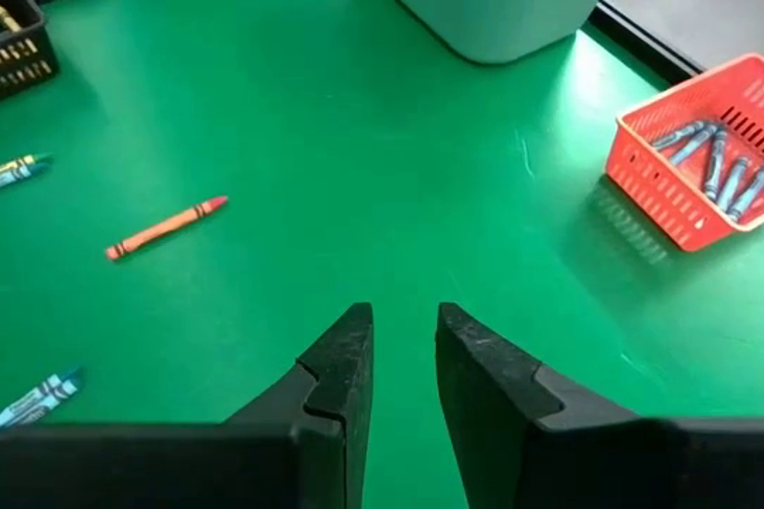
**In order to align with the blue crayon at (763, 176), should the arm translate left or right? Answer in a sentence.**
In this image, the blue crayon at (763, 176) sits on the gripper's right.

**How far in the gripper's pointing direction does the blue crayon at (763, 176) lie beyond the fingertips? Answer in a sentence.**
The remaining forward travel before the fingers are even with the blue crayon at (763, 176) is 261 millimetres.

